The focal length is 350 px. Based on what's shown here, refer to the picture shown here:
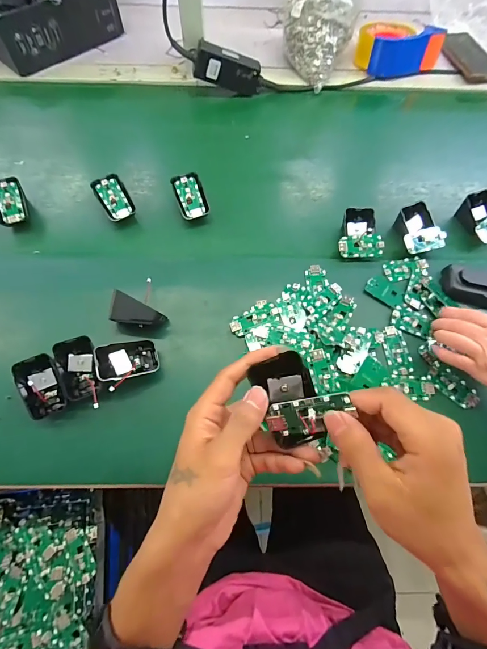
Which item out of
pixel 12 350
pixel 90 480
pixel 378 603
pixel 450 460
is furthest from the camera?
pixel 378 603

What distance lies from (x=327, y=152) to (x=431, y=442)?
71.6cm

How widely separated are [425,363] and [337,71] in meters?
0.605

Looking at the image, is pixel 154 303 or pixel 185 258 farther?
pixel 185 258

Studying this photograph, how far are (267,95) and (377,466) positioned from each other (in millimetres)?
739

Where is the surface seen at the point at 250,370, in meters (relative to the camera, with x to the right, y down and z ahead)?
(0.005, 0.035, 0.266)

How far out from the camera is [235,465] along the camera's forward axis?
241 mm

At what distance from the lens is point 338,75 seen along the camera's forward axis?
68.4 centimetres

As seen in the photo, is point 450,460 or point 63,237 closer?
point 450,460

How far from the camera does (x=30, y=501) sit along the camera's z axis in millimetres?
478

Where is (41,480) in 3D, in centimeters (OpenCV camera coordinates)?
(-22.4, 17.3, 38.4)

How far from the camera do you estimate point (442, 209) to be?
55.5 centimetres

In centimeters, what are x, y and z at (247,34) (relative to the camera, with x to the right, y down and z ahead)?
(0.9, -63.0, 75.2)

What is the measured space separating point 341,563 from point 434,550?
41.6 cm

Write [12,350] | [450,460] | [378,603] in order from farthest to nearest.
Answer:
[378,603], [12,350], [450,460]

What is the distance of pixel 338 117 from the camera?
0.721 metres

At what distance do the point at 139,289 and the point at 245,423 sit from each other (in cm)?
31.8

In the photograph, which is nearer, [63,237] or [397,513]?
[397,513]

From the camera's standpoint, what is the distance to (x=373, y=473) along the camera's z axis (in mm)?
222

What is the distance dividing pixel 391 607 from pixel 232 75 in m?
0.907

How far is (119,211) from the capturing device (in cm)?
50.6

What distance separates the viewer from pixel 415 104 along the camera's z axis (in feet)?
2.301

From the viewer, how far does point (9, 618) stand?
0.427m
